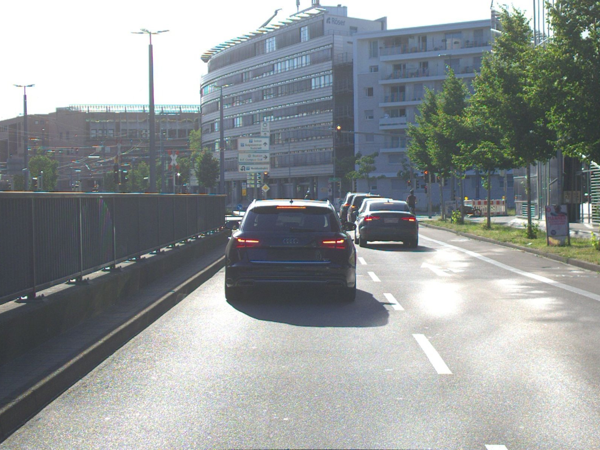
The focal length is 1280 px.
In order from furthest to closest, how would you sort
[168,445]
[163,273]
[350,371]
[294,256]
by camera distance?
[163,273] > [294,256] > [350,371] > [168,445]

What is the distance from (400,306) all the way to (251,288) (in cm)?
241

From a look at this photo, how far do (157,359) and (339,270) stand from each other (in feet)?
20.1

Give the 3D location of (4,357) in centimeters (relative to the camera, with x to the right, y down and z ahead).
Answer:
(-226, 101, 985)

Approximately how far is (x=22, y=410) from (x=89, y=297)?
531 centimetres

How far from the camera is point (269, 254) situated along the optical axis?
1691 cm

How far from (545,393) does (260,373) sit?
2.25m

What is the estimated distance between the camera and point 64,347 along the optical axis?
417 inches

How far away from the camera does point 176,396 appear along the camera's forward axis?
9.16 metres

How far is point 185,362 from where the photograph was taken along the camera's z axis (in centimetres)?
1067

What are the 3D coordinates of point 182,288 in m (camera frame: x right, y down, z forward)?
(-1.57, 0.85, 17.17)

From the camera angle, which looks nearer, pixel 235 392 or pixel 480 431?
pixel 480 431

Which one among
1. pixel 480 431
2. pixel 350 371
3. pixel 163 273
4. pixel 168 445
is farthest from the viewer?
pixel 163 273

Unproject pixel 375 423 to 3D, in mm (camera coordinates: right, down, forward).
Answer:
(484, 1259, 8220)

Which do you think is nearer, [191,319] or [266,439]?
[266,439]

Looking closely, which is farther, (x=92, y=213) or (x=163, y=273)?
(x=163, y=273)

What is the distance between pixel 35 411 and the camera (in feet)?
27.2

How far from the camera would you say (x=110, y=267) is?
50.4 feet

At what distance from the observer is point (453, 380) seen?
9866 mm

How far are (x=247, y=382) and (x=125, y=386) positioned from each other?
0.95 metres

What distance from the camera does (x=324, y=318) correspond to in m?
14.3

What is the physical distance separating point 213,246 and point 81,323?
602 inches

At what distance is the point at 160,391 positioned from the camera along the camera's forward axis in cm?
927
